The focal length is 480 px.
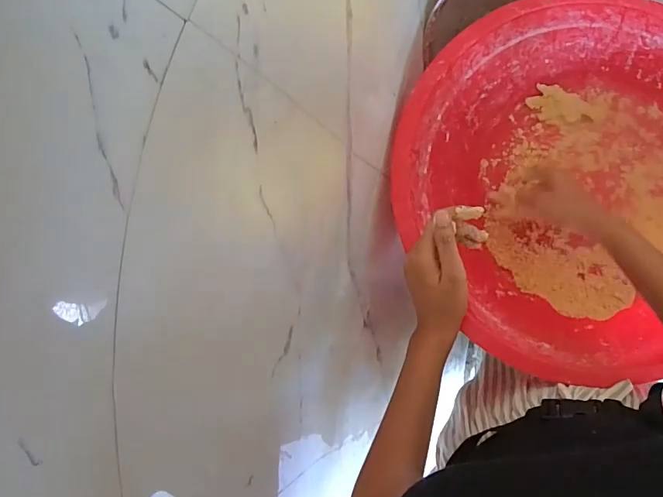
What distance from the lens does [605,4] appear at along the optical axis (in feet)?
1.380

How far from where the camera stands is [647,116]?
522 millimetres

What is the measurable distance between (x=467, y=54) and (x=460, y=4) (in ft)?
0.305

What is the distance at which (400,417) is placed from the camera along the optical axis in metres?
0.422

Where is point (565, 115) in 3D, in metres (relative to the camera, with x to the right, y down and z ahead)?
(0.292, -0.187, 0.559)

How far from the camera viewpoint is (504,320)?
48.7cm

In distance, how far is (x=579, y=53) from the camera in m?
0.512

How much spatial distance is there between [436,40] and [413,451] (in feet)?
1.516

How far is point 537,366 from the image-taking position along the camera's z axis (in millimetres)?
434

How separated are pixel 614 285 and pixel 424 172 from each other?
0.946 feet

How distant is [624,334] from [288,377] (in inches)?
15.03

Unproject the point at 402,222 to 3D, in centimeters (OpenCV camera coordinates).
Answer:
(7.2, -2.7, 48.6)

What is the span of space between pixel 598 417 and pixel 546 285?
0.806 ft

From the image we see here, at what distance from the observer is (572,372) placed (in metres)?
0.415

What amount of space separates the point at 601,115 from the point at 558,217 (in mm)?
214

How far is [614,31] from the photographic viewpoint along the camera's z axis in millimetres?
455

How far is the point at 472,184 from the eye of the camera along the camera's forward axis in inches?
23.88

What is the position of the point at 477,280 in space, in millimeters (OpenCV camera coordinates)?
(172, 37, 544)
